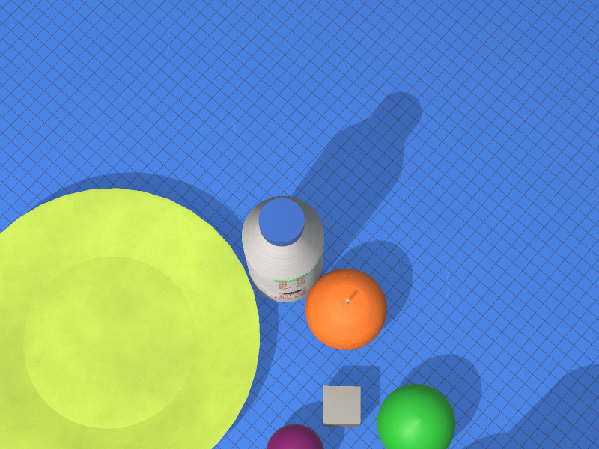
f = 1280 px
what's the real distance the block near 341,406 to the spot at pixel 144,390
14.9 centimeters
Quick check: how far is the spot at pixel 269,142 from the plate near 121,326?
18.4 centimeters
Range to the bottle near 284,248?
85.2 centimeters
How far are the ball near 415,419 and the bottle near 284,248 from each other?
15.9 centimeters
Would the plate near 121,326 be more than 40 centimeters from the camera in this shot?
yes
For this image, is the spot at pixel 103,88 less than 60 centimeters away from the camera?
no
